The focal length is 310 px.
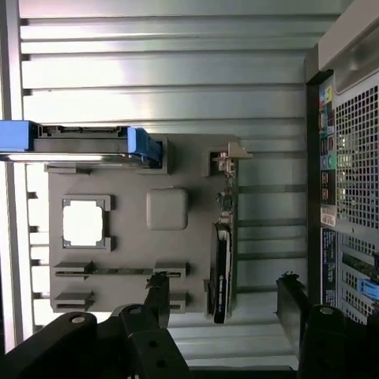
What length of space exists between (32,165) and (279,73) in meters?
0.308

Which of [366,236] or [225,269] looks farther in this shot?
[225,269]

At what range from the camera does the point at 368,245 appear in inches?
9.69

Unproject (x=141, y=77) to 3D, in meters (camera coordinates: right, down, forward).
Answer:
(-0.055, -0.131, 0.365)

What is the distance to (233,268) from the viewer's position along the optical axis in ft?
1.171

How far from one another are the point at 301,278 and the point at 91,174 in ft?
0.903

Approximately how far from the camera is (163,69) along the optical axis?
0.363 m

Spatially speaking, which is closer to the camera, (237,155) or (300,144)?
(237,155)

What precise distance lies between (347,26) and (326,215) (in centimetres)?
18.2

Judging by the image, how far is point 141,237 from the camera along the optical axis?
36.3cm

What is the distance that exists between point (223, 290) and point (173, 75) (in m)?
0.244

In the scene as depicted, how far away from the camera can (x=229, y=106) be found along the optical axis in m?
0.360

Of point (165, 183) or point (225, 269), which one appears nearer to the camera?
point (225, 269)

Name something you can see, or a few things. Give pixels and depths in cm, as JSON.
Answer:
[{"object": "gpu", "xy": [223, 268], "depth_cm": 28.4}]

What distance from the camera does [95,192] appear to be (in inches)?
14.28

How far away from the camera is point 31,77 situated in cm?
37.2

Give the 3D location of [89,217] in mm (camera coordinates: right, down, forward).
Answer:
(-110, 31, 349)

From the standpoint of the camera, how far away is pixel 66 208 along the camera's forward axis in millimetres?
350
